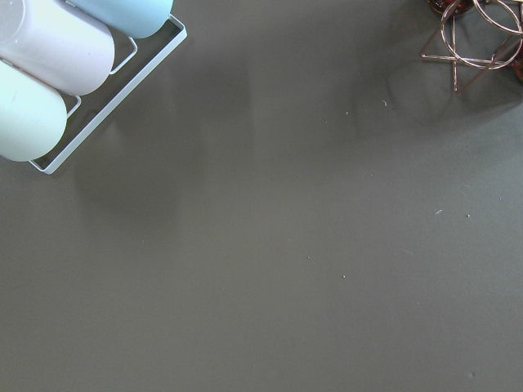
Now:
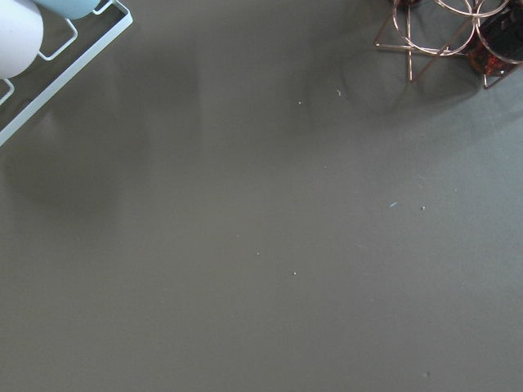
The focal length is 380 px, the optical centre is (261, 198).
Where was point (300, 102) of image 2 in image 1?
[347, 112]
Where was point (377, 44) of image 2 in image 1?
[423, 55]
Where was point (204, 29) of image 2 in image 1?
[255, 42]
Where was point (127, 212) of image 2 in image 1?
[186, 217]
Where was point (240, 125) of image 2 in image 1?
[290, 134]
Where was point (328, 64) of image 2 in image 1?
[375, 75]
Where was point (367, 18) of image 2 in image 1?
[412, 29]
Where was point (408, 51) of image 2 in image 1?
[453, 61]
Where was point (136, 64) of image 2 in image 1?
[192, 76]
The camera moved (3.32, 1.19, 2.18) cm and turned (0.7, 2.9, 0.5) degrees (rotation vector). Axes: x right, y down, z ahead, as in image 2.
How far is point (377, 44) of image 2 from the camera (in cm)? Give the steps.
Same point in image 1: (423, 55)
Lens distortion: small
Without the rotation = (423, 55) rotated by (-0.7, -2.9, -0.5) degrees = (399, 62)
Parallax in x = 399 − 377 = 22 px
Pixels from centre = 399 − 261 = 138 px
Depth = (focal length × move right − pixels from centre × move ahead) ÷ parallax = (380 × 3.32 − 138 × 2.18) ÷ 22 = (1261.6 − 300.84) ÷ 22 = 960.76 ÷ 22 = 43.7 cm
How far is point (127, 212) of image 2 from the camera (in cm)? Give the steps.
Same point in image 1: (186, 217)
Lens distortion: small
Without the rotation = (186, 217) rotated by (-0.7, -2.9, -0.5) degrees = (166, 223)
Parallax in x = 166 − 127 = 39 px
Pixels from centre = 166 − 261 = -95 px
Depth = (focal length × move right − pixels from centre × move ahead) ÷ parallax = (380 × 3.32 − (-95) × 2.18) ÷ 39 = (1261.6 − (-207.1)) ÷ 39 = 1468.7 ÷ 39 = 37.7 cm
